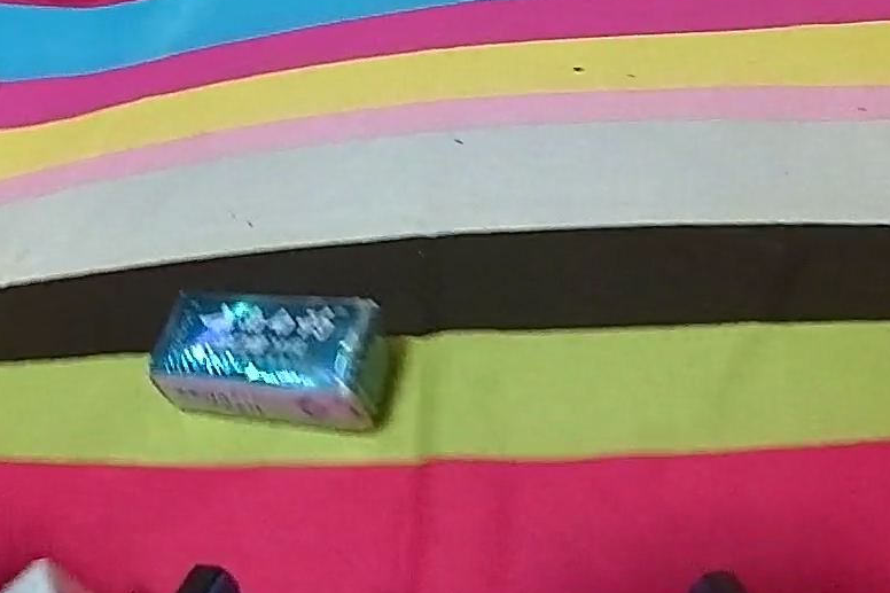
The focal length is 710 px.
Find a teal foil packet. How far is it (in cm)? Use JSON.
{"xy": [311, 361], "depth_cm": 18.8}
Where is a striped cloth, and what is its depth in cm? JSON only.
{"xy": [840, 186], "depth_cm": 23.2}
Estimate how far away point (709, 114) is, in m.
0.261
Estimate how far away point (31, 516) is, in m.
0.207
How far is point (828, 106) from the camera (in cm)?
25.4
